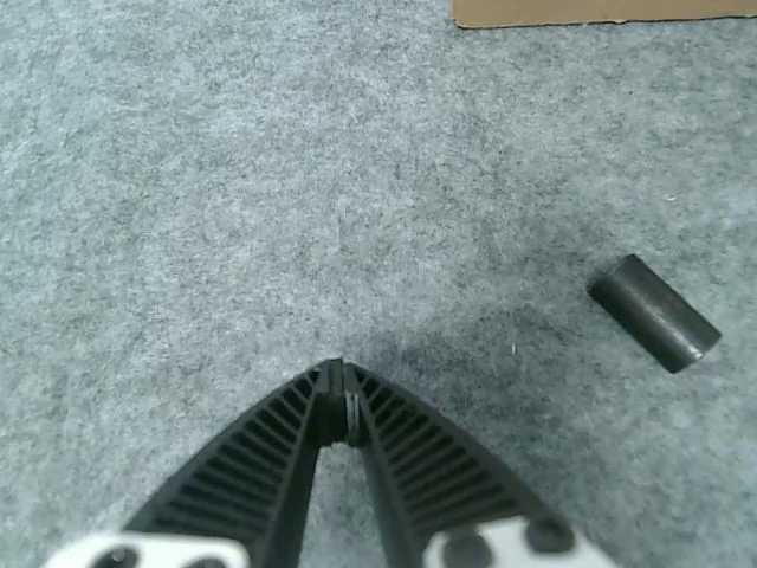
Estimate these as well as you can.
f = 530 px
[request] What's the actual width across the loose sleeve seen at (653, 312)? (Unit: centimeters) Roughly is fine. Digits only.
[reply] 2
